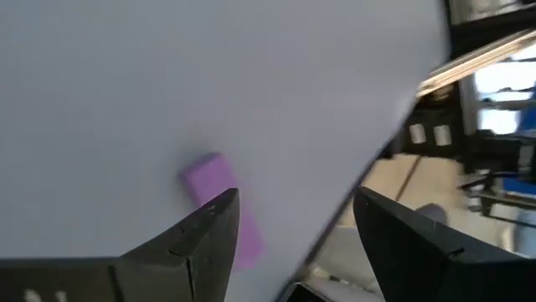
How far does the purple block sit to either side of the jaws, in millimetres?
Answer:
44 to the left
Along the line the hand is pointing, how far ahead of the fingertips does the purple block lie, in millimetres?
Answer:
41
